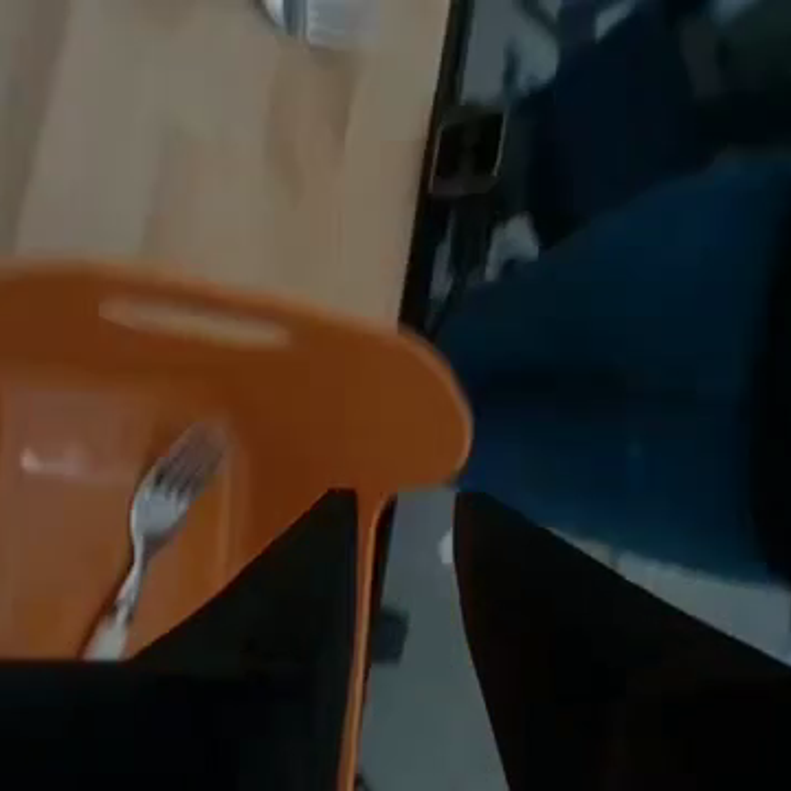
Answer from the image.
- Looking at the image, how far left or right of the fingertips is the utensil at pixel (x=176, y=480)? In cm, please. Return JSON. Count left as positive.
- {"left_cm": 8.5}
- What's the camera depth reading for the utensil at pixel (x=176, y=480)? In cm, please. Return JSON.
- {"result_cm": 30.5}
